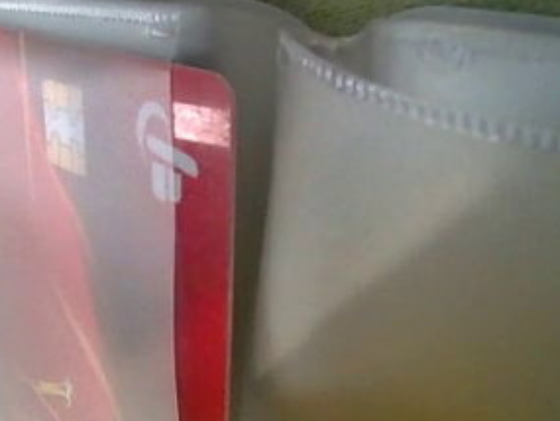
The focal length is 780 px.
**Check whether the distance from the camera to the red card located at x=103, y=268 exceeds 200 mm.**
No

**Check whether the distance from the camera to pixel x=266, y=221 exceeds 40 mm.**
Yes

**Check whether the distance from the camera to pixel x=287, y=258 exceeds 54 mm.**
Yes

**Check whether the distance from the camera to pixel x=427, y=158 exceeds 50 mm.**
Yes

**Check whether the distance from the camera to pixel x=83, y=357 exceeds 50 mm.**
Yes

**Check whether the distance from the camera to pixel x=59, y=278 exceeds 200 mm.**
No

**I need the actual distance from the red card located at x=103, y=268 to pixel x=287, y=258, not the on-screen one.**
Approx. 25 mm

**Less than 50 mm from the camera: is that where pixel x=374, y=309 is?**
No

